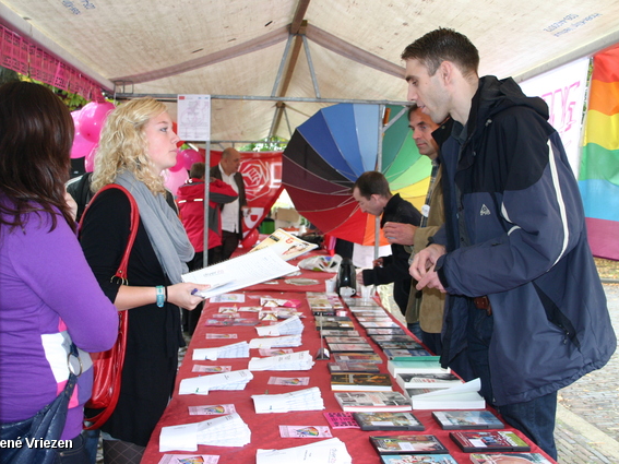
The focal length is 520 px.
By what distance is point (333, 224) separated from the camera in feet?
17.9

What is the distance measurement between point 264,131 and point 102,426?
10.6 meters

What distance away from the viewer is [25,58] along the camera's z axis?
2.66 metres

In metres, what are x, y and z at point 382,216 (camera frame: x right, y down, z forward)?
(0.52, -0.11, 3.67)

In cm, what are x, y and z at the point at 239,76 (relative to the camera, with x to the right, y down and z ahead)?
(-85, -189, 631)

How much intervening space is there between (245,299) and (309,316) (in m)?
0.57

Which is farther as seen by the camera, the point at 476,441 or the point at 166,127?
the point at 166,127

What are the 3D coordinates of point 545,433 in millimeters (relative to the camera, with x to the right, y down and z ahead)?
(738, 632, 1609)

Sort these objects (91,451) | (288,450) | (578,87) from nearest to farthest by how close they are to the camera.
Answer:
(288,450)
(91,451)
(578,87)

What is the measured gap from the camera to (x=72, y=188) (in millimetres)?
3186

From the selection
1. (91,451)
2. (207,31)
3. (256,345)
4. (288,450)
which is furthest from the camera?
(207,31)

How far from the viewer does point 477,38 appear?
10.8ft

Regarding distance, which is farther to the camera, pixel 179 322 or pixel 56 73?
pixel 56 73

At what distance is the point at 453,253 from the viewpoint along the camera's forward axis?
5.22ft

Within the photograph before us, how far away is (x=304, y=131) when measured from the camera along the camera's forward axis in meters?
4.95

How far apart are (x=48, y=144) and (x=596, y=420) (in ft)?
13.0

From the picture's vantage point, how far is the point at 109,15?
3.03 m

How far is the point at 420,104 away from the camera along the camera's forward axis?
1.87 m

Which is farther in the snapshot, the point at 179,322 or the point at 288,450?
the point at 179,322

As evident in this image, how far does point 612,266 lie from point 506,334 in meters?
14.0

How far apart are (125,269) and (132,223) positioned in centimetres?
16

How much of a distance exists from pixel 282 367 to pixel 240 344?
12.8 inches

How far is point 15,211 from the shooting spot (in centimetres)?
110
